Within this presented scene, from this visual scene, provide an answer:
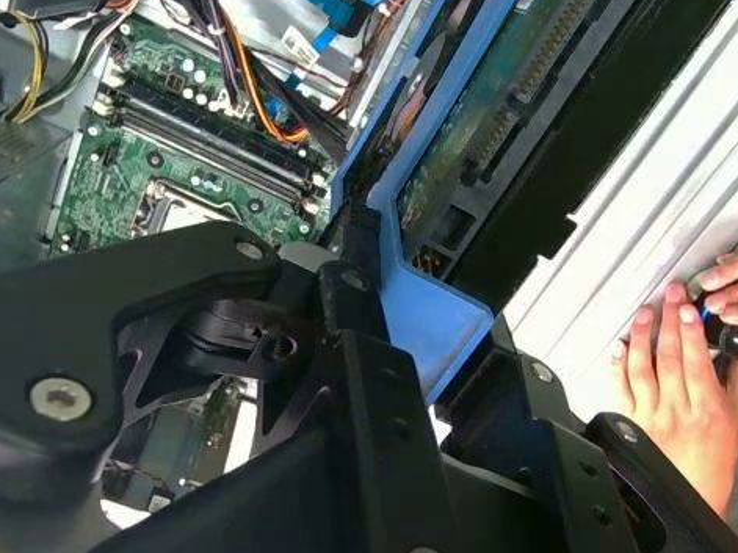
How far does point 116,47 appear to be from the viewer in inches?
15.81

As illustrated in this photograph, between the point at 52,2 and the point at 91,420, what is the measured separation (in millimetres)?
291

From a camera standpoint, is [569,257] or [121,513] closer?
[121,513]

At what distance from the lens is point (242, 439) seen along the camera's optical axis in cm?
49.3

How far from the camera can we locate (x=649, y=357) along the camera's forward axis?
512 mm

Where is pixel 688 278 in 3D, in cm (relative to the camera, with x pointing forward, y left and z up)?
(50.4, -26.1, -0.1)

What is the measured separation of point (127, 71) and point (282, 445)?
1.280ft

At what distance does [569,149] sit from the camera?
121mm

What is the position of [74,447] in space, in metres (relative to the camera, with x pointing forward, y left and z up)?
(0.065, 0.031, -0.018)

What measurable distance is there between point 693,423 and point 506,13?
1.567 feet

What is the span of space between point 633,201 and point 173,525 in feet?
1.55

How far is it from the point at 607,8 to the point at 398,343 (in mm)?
75

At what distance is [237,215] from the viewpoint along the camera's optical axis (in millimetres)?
453

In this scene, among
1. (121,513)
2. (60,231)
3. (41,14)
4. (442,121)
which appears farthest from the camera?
(60,231)

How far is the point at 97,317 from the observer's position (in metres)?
0.08

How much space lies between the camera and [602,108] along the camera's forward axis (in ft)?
0.39

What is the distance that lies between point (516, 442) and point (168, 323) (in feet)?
0.21

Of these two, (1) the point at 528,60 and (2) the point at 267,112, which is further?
(2) the point at 267,112

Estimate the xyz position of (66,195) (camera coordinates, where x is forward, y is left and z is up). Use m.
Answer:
(0.451, 0.219, 0.059)

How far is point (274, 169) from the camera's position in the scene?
1.425 feet

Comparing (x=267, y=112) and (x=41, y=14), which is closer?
(x=41, y=14)

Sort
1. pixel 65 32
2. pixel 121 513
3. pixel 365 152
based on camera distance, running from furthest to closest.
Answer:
pixel 65 32 > pixel 121 513 > pixel 365 152

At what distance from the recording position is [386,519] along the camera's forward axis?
6.8cm
